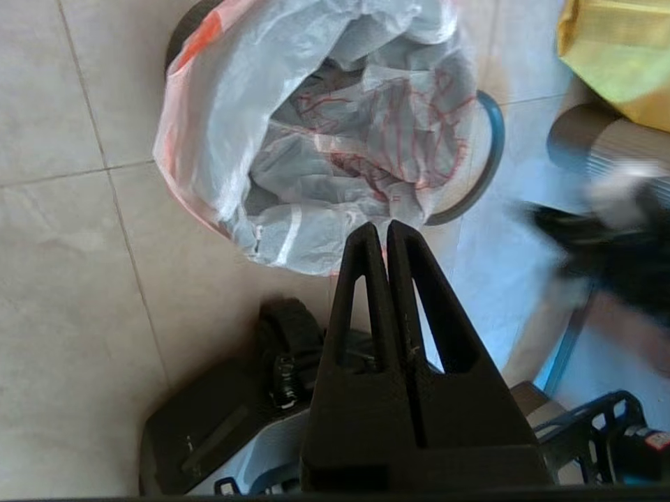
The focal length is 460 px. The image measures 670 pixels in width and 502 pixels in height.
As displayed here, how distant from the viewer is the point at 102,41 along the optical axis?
494 millimetres

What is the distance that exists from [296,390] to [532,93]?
69.4 centimetres

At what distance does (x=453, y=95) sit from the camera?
0.407 m

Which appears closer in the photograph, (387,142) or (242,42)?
(242,42)

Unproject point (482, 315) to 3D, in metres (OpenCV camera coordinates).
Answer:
(0.376, 0.165, 1.145)

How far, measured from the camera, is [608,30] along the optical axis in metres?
0.730

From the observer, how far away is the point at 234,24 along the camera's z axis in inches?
11.63

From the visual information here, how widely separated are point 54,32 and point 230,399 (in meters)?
0.461

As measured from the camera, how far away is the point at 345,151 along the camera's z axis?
1.643 ft

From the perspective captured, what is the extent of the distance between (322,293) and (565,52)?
0.607 metres

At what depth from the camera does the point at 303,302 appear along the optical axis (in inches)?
32.27

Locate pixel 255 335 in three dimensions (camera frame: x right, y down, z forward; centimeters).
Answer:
(-14.0, 14.8, 79.6)

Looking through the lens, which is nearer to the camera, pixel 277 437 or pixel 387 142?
pixel 387 142

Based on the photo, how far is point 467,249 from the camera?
39.00 inches

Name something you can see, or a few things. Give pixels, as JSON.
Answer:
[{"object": "dark grey hoop", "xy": [495, 152]}, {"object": "bin", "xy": [179, 38]}]

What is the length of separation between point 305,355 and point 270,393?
3.75 inches

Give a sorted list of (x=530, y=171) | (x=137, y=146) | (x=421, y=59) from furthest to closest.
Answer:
(x=530, y=171), (x=137, y=146), (x=421, y=59)

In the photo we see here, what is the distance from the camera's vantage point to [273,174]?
0.486 m
